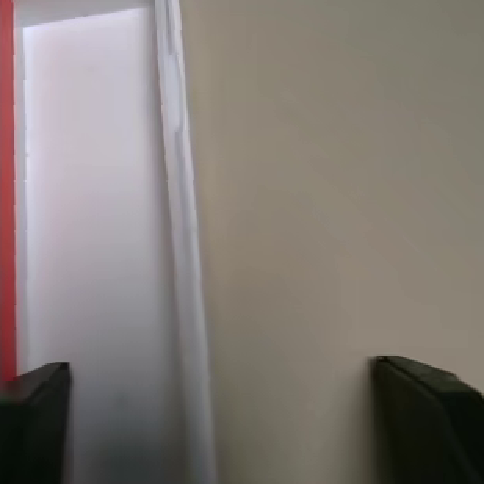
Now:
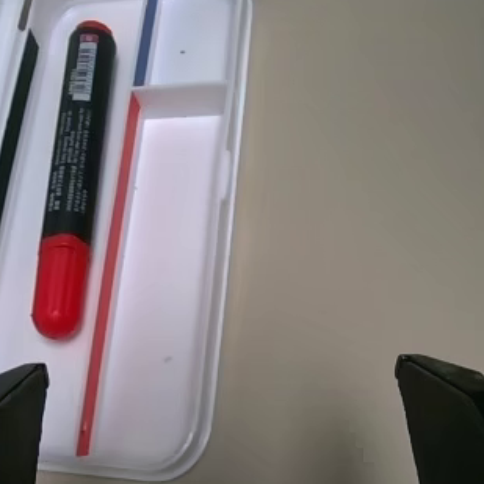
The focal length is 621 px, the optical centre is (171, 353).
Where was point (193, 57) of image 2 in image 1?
out of view
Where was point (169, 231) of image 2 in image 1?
[95, 196]
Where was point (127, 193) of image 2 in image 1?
[16, 143]
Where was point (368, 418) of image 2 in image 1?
hidden
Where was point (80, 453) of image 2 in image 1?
out of view
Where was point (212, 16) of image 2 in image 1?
out of view
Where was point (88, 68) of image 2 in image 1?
out of view
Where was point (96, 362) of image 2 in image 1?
hidden
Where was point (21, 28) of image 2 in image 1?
out of view
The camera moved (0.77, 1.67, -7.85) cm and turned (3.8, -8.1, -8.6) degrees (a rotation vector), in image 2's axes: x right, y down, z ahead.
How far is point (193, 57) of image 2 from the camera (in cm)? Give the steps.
In image 1: out of view, so can't triangulate
Estimated depth ≈ 23.9 cm
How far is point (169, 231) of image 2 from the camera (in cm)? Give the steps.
In image 1: (95, 196)
Lens distortion: small
Without the rotation = (95, 196) rotated by (-3.8, 8.1, 8.6) degrees = (204, 237)
Parallax in x = 204 - 169 = 35 px
Pixels from centre = 204 - 171 = 33 px
Depth = (focal length × move right - pixels from centre × move ahead) / parallax = (621 × 0.77 - 33 × (-7.85)) / 35 = (478.17 - (-259.05)) / 35 = 737.22 / 35 = 21.1 cm
